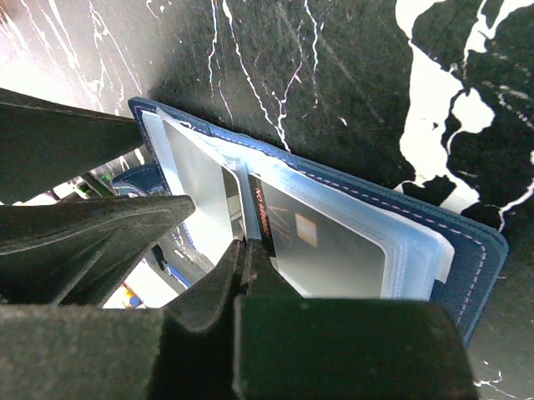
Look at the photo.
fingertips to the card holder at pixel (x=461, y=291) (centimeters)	8.2
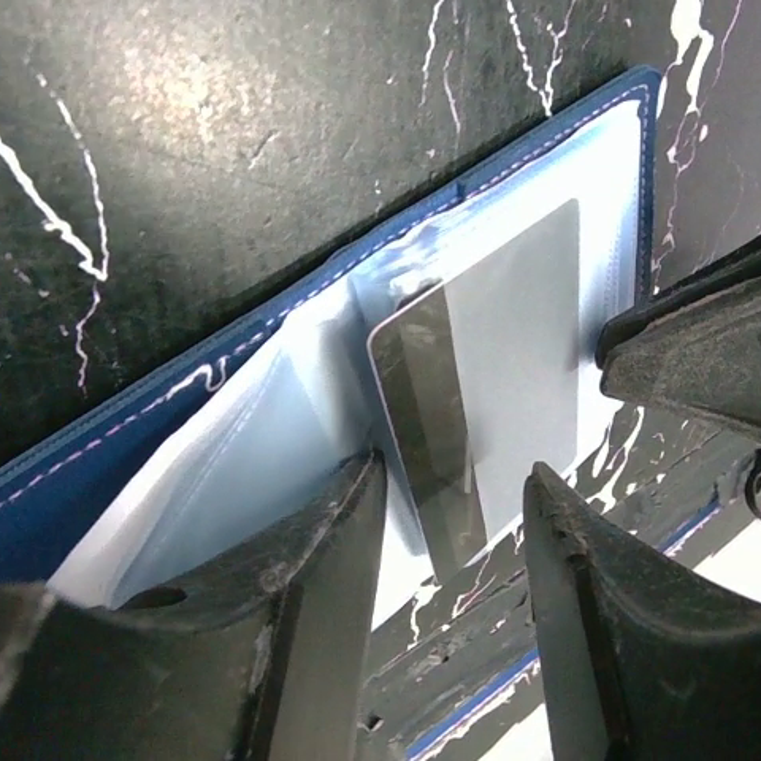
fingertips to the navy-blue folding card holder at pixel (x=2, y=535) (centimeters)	8.2
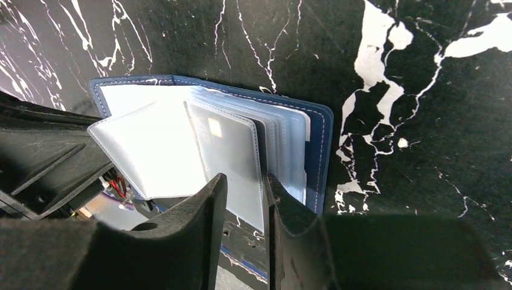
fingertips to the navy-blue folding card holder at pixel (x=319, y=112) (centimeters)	5.8
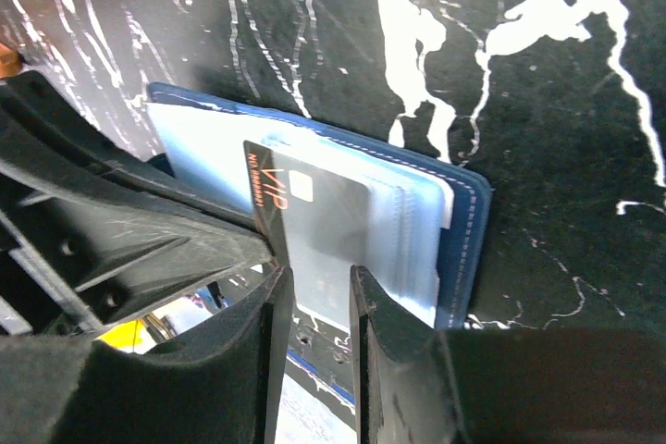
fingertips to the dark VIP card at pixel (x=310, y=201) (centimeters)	2.7
